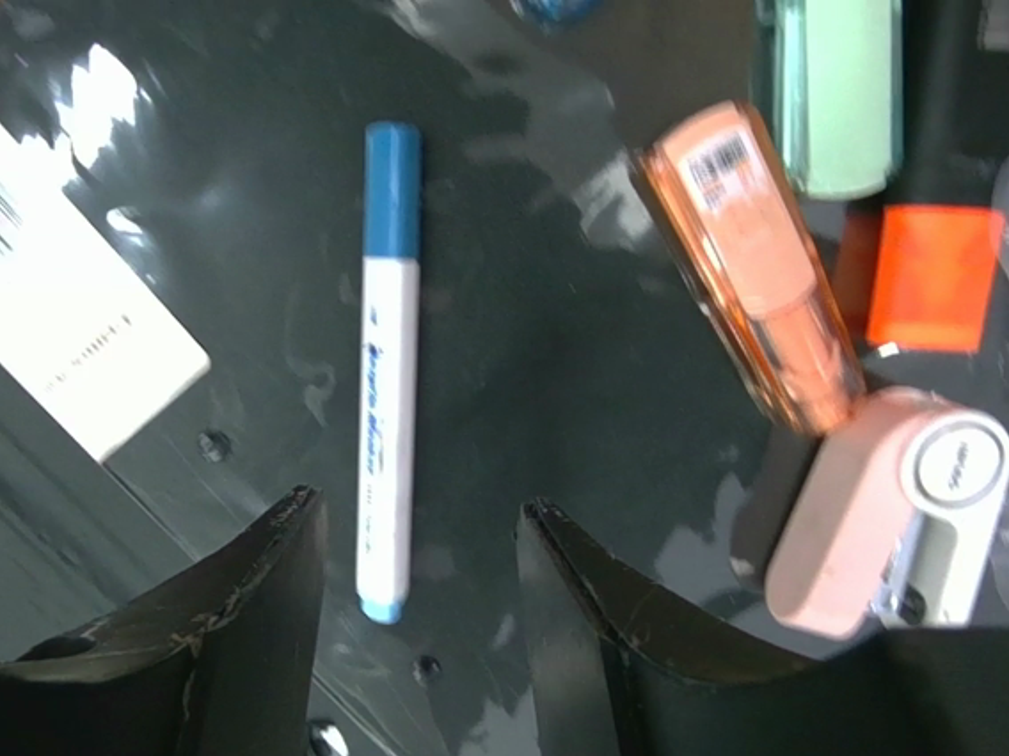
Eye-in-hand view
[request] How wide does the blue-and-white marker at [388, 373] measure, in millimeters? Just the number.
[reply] 14
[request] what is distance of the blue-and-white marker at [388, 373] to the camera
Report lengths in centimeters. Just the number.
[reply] 18.9
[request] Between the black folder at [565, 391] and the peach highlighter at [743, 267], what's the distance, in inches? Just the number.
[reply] 2.1
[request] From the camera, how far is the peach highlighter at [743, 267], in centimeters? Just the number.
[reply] 18.0
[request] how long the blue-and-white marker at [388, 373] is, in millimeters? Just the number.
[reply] 127
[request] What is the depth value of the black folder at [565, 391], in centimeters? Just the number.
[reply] 20.4
